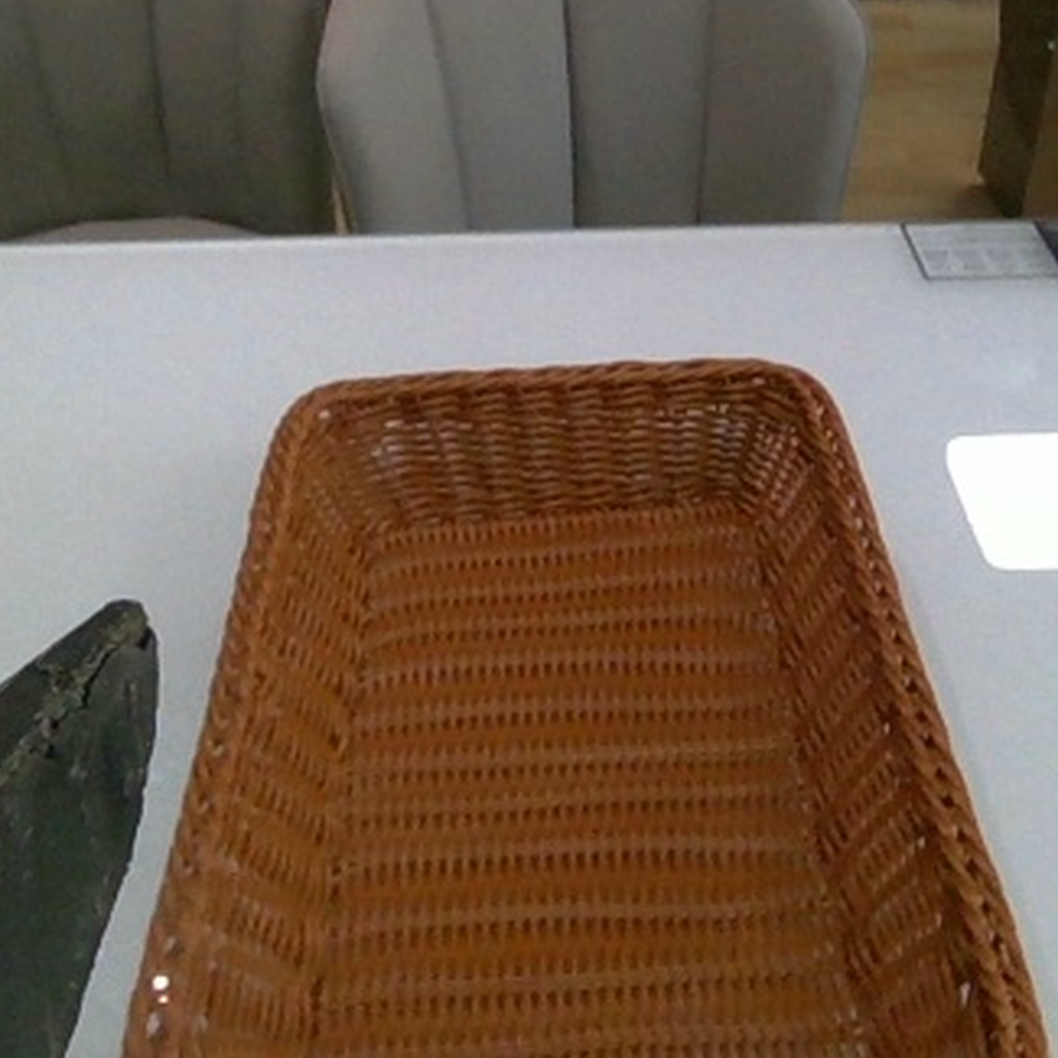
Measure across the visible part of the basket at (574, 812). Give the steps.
Real size ≈ 24.4 cm
Edge pixels: (200, 740), (945, 740)
Size in the image = 945 - 200 = 745 px
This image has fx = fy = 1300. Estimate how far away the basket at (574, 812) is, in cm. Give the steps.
Depth = focal length * real size / size in the image = 1300 * 24.4 / 745 = 42.6 cm
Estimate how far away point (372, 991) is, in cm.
40.9
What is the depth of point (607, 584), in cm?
56.4
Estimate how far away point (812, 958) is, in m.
0.418
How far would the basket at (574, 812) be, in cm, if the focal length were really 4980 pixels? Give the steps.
Depth = focal length * real size / size in the image = 4980 * 24.4 / 745 = 163.1 cm
